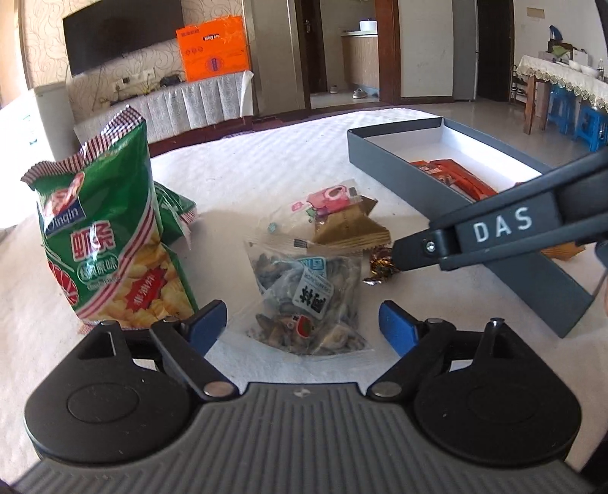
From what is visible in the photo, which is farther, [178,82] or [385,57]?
[385,57]

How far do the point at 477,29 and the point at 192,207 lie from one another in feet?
14.523

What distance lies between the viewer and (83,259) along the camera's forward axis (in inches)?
5.12

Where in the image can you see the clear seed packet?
[308,300]

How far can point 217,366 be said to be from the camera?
157mm

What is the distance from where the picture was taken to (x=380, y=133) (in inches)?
13.97

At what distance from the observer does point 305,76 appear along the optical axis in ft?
7.587

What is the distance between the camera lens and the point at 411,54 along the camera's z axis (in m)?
2.518

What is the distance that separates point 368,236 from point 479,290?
0.096 meters

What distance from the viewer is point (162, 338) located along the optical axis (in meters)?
0.078

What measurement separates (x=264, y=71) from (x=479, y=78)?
3.381 metres

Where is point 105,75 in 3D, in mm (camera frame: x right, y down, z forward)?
(-1672, -1379, 1658)

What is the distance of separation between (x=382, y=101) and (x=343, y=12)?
1530mm

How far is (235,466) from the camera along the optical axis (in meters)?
0.037

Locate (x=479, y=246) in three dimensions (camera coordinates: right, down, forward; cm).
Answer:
(6.7, 0.3, 9.3)

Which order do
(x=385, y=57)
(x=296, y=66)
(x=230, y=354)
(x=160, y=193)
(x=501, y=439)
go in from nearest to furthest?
(x=501, y=439)
(x=230, y=354)
(x=160, y=193)
(x=296, y=66)
(x=385, y=57)

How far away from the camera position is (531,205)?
6.8 cm

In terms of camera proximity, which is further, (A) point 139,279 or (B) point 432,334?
(A) point 139,279
